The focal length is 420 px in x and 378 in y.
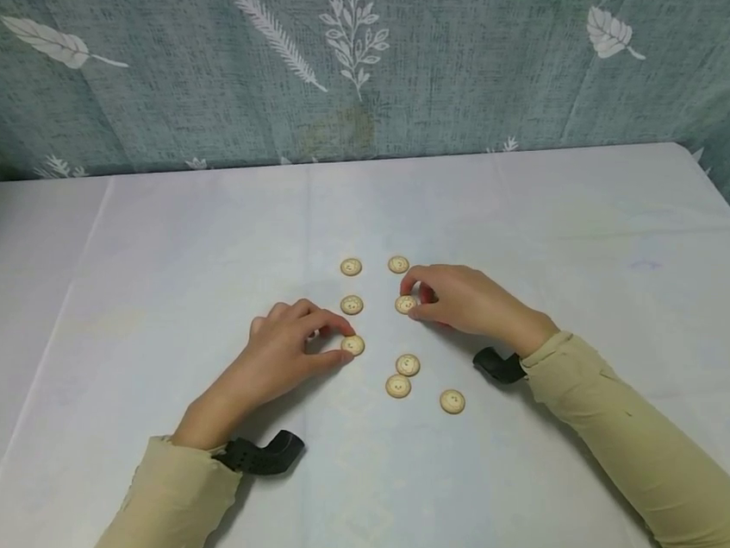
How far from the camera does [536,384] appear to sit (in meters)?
0.340

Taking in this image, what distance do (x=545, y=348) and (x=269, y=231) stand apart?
1.144 feet

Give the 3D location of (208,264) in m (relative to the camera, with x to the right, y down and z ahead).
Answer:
(-0.181, -0.012, 0.499)

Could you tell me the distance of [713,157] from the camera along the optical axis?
0.564 m

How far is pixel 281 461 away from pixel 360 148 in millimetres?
437

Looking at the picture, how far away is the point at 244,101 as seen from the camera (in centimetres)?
52.8

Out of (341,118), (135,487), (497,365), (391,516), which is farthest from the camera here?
(341,118)

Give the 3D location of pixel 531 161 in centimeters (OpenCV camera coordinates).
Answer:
(24.0, -17.9, 58.4)

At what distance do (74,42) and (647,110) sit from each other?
2.333 ft

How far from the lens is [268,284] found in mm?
481

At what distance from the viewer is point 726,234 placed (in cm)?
49.1

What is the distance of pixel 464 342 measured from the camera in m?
0.436

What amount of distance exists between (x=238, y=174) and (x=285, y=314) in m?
0.263

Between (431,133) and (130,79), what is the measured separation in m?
0.374

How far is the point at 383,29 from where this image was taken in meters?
0.468

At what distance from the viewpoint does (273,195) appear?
55.1cm

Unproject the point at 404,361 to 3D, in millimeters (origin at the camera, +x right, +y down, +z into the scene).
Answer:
(41, 99, 426)

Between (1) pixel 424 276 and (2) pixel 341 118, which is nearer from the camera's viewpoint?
(1) pixel 424 276

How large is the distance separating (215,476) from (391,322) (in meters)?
0.220

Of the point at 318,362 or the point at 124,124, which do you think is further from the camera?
the point at 124,124

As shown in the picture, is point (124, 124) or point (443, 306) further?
point (124, 124)

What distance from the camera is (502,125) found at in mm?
567

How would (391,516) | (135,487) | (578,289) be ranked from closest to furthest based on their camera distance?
(135,487), (391,516), (578,289)
